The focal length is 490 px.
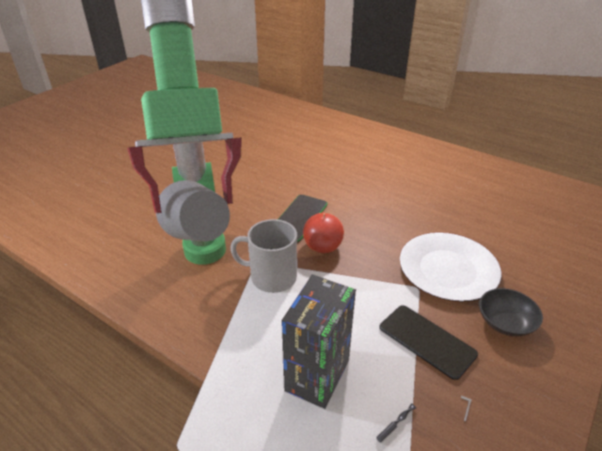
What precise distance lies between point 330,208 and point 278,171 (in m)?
0.20

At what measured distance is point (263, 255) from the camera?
85.7cm

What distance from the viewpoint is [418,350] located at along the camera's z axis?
80.3cm

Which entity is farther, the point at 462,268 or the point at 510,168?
the point at 510,168

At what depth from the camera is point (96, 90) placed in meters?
1.63

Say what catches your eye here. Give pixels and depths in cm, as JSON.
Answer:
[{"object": "box", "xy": [317, 339], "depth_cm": 63.9}, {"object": "cup", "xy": [193, 211], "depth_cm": 47.1}, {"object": "mug", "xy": [270, 263], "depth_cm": 86.7}, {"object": "phone", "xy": [429, 342], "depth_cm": 81.6}]

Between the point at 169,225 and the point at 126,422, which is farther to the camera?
the point at 126,422

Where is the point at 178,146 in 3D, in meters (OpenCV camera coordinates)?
(-0.202, -0.131, 0.810)

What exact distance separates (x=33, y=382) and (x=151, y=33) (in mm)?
1412

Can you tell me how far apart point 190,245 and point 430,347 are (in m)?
0.48

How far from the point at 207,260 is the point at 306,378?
35.5cm

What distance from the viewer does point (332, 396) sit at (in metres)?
0.75

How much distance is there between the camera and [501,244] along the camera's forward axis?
1.02 meters

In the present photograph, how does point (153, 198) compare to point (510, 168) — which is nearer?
point (153, 198)

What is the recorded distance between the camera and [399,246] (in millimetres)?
1016

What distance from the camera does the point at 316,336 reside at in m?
0.64

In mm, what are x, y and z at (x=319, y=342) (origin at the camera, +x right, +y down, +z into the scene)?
(24, 152, 640)

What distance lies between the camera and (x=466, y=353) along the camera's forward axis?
79.9 centimetres
